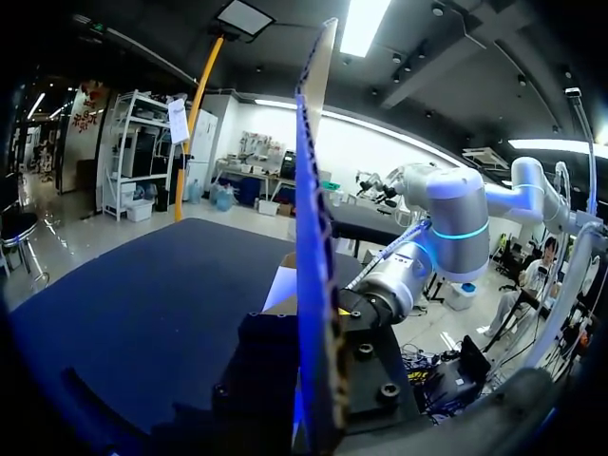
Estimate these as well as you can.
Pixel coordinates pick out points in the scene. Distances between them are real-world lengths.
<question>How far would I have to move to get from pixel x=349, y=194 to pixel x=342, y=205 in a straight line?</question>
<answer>about 2.33 m</answer>
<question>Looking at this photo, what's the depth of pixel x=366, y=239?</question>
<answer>about 1.30 m</answer>
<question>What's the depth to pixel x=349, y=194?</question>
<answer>about 4.24 m</answer>
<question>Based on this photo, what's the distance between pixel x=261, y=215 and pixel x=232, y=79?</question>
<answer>about 3.58 m</answer>
